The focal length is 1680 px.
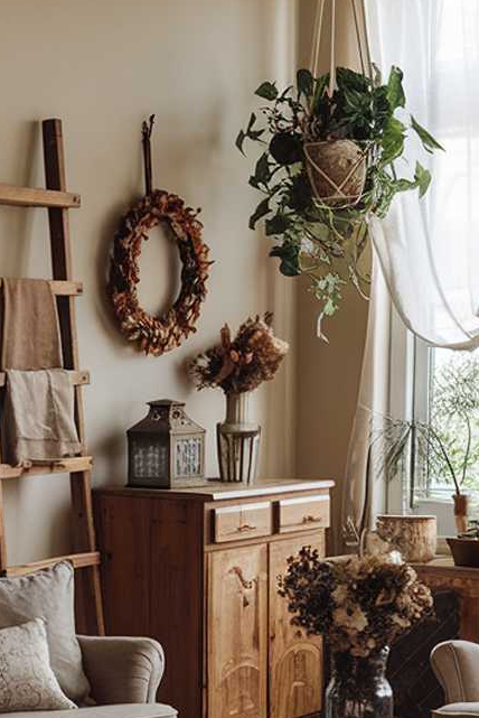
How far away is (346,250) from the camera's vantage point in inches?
248

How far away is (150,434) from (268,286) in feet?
3.87

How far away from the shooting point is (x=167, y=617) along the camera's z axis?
5.30 metres

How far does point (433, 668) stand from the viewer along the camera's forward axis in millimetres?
5007

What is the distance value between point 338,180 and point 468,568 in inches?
54.5

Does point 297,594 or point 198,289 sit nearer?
point 297,594

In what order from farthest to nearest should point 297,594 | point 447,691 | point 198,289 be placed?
point 198,289
point 447,691
point 297,594

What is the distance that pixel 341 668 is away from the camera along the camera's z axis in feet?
12.1

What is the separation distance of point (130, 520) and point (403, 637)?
3.89 ft

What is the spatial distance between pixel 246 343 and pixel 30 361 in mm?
1029

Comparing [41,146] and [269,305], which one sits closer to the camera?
[41,146]

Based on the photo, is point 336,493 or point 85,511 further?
point 336,493

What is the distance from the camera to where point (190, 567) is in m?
5.26

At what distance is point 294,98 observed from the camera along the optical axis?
6.45 meters

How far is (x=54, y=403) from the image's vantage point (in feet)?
16.7

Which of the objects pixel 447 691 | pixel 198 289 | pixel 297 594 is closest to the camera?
pixel 297 594

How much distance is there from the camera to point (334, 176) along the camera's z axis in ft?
18.9

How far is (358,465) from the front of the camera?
6.32 m

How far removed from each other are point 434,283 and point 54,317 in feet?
5.22

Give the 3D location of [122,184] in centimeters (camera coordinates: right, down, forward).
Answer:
(-39, -58, 571)

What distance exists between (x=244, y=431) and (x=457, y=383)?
890mm

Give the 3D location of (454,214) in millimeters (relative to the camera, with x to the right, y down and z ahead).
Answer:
(765, -508, 6090)

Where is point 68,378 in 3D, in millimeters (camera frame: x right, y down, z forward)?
(-522, 59, 5164)
